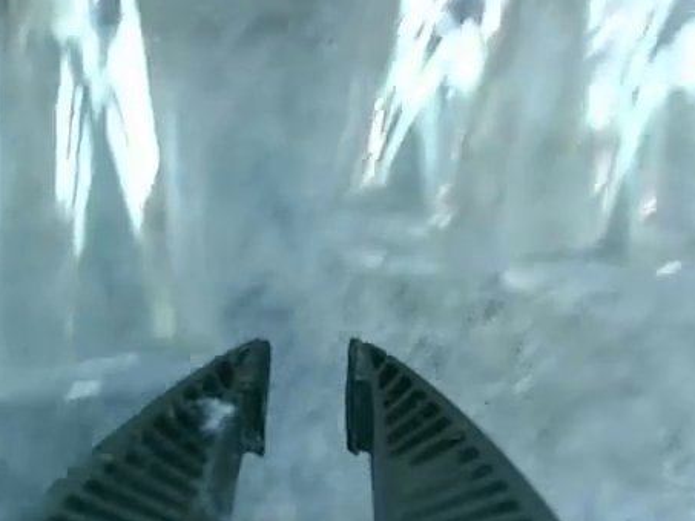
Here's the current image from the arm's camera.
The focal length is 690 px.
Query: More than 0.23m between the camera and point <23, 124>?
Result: no
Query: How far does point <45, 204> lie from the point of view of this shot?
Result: about 0.15m
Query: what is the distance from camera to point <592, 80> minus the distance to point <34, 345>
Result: about 0.02m
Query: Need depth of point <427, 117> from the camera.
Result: about 0.16m
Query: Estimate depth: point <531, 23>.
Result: about 0.16m
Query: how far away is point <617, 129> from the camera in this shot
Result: about 0.16m
